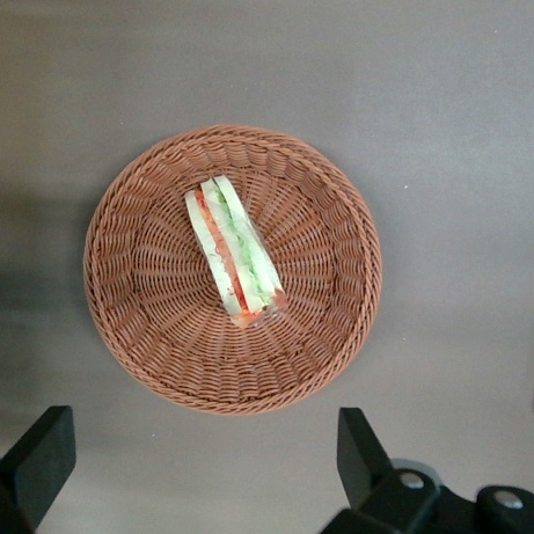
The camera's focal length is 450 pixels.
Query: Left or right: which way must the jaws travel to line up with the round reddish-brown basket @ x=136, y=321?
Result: left
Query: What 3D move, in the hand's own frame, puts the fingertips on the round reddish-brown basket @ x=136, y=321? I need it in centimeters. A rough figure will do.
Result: left 10; down 6; forward 32
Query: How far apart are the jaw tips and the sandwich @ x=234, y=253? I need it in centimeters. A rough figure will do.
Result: 25
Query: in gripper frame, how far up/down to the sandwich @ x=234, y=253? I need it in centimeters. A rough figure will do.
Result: up 3
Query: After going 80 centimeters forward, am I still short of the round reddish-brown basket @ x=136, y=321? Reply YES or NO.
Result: NO
